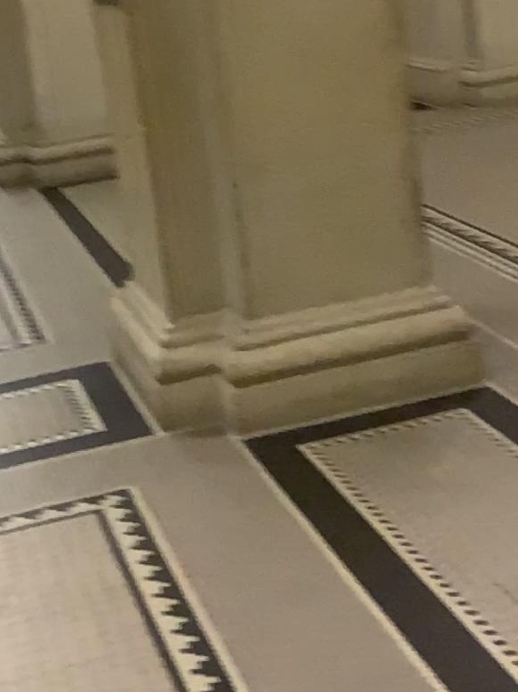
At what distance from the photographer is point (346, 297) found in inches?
154

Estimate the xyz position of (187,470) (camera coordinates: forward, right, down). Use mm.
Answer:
(3676, -184, 314)

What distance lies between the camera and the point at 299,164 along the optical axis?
149 inches

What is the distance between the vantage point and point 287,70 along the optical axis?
3.71 metres

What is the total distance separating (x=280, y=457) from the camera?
369 cm

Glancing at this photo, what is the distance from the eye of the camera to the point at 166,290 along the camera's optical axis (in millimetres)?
4050

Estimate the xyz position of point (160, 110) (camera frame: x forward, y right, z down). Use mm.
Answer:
(3878, -273, -649)

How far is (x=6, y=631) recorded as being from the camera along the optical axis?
297 cm

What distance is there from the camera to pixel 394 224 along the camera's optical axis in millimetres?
3912

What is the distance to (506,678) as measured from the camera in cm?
259

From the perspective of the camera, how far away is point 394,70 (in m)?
3.82
